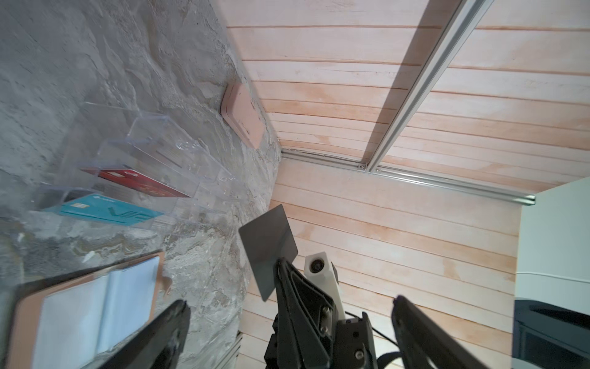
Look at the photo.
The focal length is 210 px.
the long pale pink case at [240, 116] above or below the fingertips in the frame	above
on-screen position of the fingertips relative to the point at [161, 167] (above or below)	below
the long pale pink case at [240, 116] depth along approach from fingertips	0.376 meters
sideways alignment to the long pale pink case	left 0.099 meters
